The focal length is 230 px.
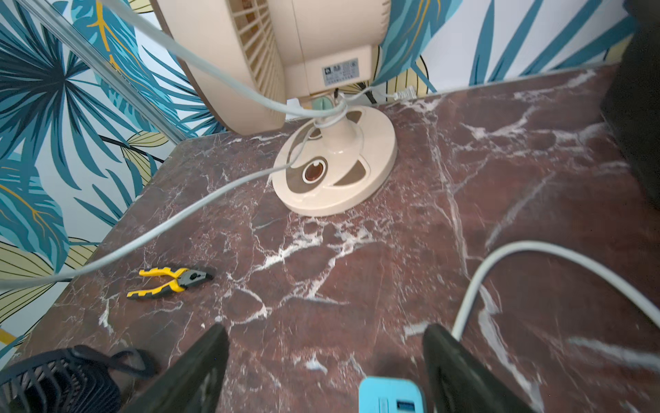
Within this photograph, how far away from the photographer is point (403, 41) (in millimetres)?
378

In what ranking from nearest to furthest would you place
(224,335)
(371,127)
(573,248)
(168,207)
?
(224,335), (573,248), (371,127), (168,207)

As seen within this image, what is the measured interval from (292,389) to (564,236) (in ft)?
0.977

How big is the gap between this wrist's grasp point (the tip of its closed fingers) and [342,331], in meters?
0.173

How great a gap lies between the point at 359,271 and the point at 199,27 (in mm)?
256

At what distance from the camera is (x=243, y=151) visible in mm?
546

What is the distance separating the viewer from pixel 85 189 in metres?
0.600

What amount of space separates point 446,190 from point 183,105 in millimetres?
710

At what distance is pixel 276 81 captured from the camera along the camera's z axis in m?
0.231

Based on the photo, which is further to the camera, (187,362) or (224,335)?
(224,335)

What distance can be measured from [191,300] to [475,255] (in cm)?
38.8

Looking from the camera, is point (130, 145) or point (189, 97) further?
point (130, 145)

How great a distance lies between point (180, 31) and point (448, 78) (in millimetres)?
404

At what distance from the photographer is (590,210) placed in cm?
21.9

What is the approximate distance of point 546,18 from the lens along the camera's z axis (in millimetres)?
308

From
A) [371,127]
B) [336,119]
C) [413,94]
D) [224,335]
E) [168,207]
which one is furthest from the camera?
[168,207]

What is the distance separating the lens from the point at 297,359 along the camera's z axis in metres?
0.251

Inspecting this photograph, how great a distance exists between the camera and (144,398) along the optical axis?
61 millimetres

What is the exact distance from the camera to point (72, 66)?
1.886 feet

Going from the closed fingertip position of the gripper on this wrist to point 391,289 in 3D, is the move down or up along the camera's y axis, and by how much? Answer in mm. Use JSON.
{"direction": "down", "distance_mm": 36}

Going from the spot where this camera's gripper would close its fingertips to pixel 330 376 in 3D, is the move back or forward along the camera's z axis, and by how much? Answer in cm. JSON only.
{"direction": "forward", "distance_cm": 13.5}

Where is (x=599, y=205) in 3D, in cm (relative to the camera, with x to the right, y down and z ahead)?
(26.0, 0.2, 21.8)

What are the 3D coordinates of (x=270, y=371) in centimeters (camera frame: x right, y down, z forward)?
(-5.9, 17.3, 25.5)

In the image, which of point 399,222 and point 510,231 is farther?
point 399,222

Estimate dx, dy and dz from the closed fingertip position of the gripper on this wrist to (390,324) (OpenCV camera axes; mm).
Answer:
(67, 63, 139)

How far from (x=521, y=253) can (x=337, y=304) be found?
19.1 centimetres

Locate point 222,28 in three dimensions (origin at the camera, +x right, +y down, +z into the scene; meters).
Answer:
(-0.070, -0.112, 0.160)
